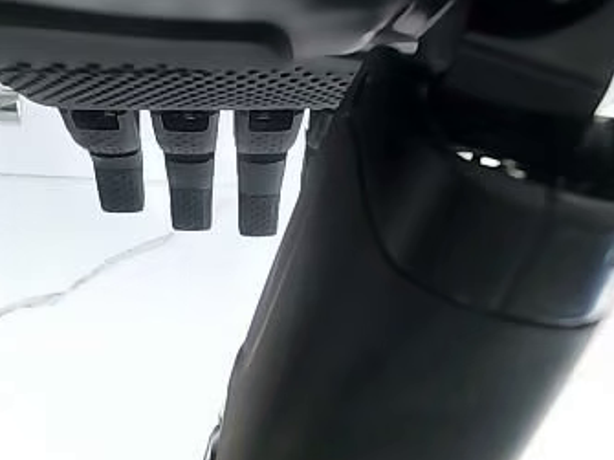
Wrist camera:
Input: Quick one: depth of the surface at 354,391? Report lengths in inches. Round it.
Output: Estimated at 3 in.
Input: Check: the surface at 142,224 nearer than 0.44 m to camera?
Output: No
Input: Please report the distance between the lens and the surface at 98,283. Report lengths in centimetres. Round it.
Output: 65 cm.
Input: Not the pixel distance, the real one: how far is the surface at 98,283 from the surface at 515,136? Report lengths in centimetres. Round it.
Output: Approximately 65 cm.
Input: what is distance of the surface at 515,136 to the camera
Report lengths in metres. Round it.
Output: About 0.06 m.
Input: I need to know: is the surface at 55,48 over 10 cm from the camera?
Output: No
